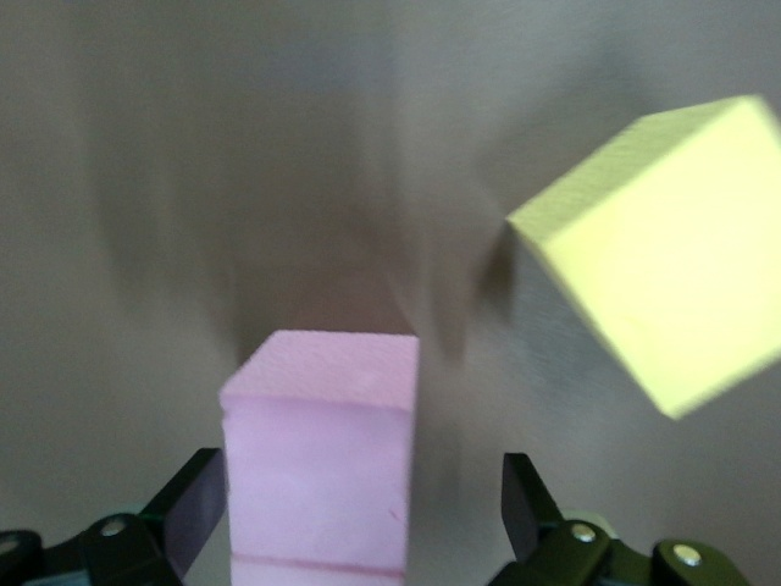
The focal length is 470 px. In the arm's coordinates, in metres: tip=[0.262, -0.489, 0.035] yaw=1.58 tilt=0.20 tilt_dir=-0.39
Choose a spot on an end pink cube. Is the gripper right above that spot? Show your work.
End pink cube: at (320, 469)
Going straight down, the gripper lands at: (364, 477)
Error right in the picture ≈ -0.010 m
Error up in the picture ≈ 0.018 m
Picture right, in the arm's axes = (cos(yaw), sin(yaw)) = (cos(1.58), sin(1.58)) = (-0.009, 1.000)
Picture up, in the arm's axes = (-sin(yaw), cos(yaw)) = (-1.000, -0.009)
Move = error right × picture right + error up × picture up = -0.010 × (-0.009, 1.000) + 0.018 × (-1.000, -0.009) = (-0.018, -0.010) m
New position = tip + move = (0.262, -0.489) + (-0.018, -0.010) = (0.244, -0.499) m
Length of the move = √((-0.018)² + (-0.010)²) = 0.021 m
Lined up (within 0.02 m)? 0.021 ≥ 0.02, so no
